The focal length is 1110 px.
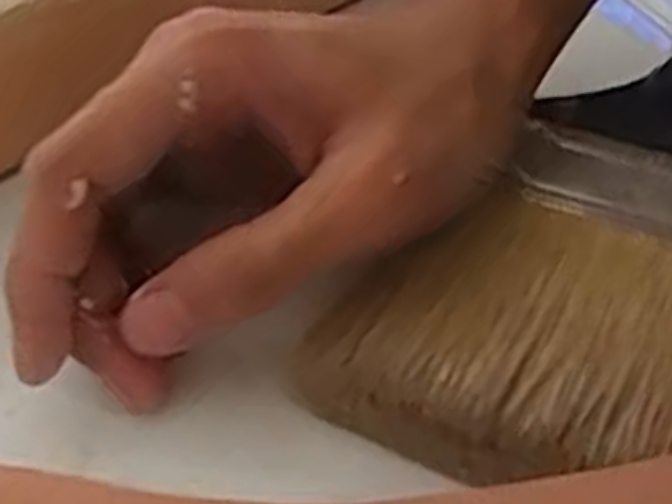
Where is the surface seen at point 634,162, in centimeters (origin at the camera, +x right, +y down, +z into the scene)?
(8.1, -2.4, 29.8)

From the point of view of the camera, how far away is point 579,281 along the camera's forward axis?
10.22 inches

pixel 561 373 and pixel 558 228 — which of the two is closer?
pixel 561 373

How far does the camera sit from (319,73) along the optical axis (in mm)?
251

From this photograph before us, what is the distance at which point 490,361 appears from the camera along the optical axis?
0.24m

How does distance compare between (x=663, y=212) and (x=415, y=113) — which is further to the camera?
(x=663, y=212)

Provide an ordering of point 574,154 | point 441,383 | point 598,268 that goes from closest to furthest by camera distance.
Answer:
point 441,383 → point 598,268 → point 574,154

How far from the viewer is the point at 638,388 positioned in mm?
233

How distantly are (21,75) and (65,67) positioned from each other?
0.01 m

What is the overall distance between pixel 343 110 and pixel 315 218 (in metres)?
0.03

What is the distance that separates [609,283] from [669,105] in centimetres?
8.3

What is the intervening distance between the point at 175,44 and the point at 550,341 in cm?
10.4

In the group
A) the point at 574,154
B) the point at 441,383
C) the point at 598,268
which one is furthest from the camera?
the point at 574,154

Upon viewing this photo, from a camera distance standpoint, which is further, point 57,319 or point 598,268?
point 598,268

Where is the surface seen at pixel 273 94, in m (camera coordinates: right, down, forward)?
(-0.014, -0.035, 0.248)

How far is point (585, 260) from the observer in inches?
10.53

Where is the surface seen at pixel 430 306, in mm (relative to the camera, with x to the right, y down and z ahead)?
(21, 12, 252)

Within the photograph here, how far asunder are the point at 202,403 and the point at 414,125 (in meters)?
0.08

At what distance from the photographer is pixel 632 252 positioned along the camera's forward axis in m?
0.27

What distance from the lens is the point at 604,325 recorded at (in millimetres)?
247

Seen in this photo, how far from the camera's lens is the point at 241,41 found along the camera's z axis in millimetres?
246

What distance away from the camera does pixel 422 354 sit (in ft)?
0.79

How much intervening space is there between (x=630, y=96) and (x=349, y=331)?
13.0 centimetres
